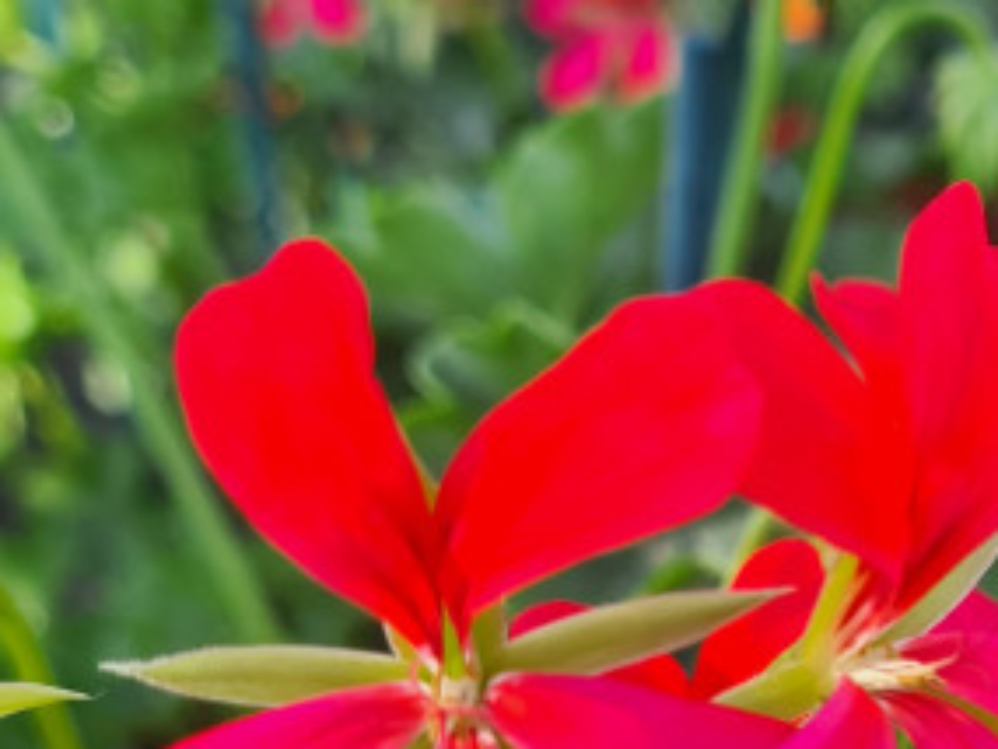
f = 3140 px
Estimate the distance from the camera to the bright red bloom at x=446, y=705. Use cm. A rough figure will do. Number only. 18
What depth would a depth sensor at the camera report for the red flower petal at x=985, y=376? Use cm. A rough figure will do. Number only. 19
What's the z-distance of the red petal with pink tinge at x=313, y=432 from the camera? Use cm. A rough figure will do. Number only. 17
